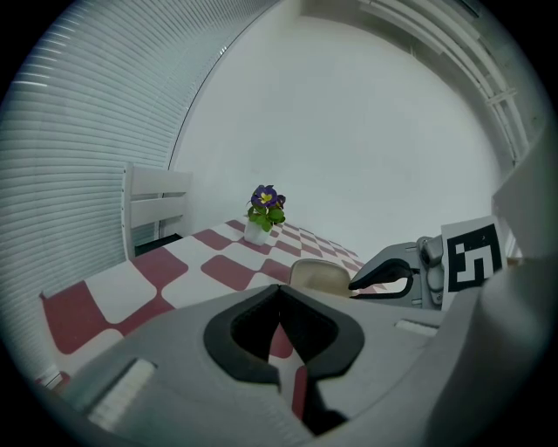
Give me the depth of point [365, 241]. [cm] 70.1 cm
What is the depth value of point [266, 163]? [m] 0.689 m
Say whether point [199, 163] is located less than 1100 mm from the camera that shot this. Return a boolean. true
